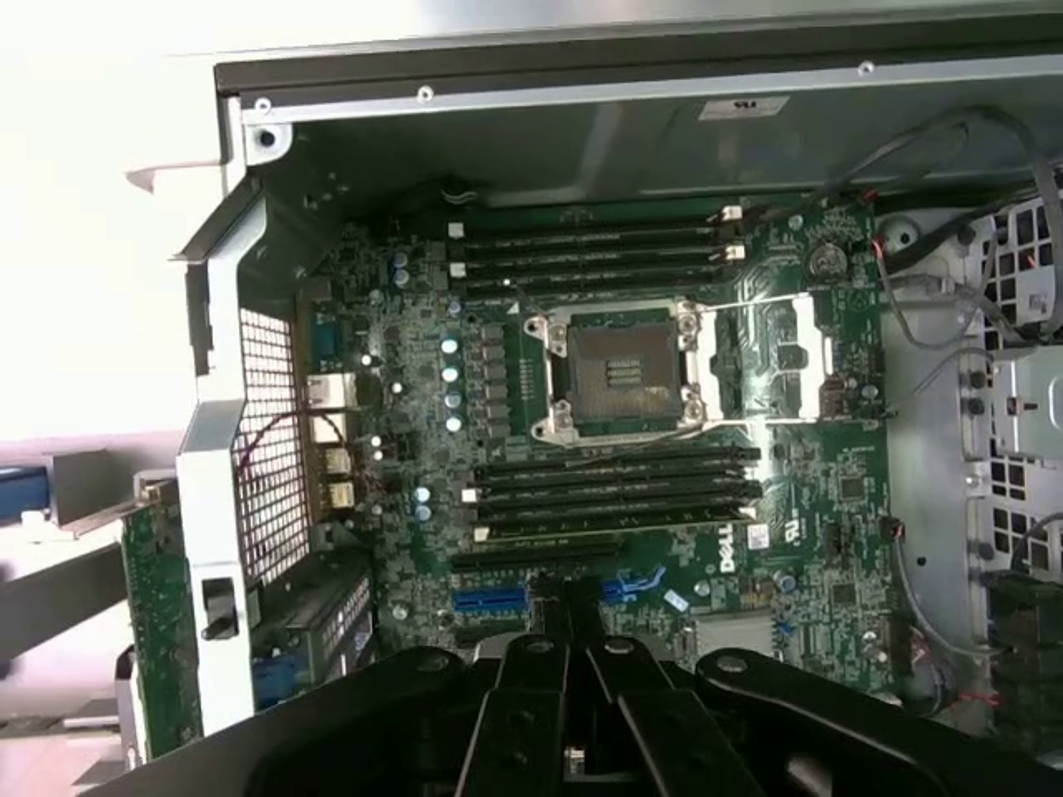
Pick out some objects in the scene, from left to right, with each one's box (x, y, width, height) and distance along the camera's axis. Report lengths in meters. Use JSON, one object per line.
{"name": "green circuit board", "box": [123, 490, 80, 270], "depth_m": 0.304}
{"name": "green circuit board", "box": [307, 199, 587, 493], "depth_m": 0.350}

